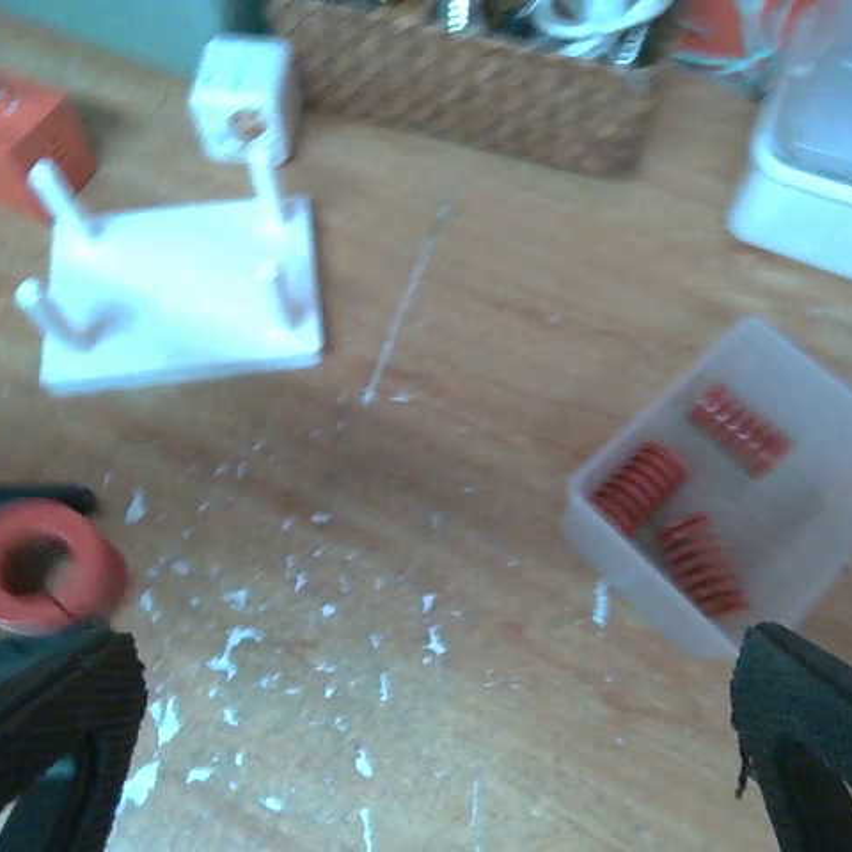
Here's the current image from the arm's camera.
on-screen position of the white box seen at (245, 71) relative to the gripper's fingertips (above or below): above
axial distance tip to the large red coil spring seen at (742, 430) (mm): 266
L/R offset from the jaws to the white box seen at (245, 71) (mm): left: 127
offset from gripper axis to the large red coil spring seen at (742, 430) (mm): right: 165; down: 101
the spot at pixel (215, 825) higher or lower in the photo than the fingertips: lower
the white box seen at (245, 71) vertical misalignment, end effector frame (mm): up: 75
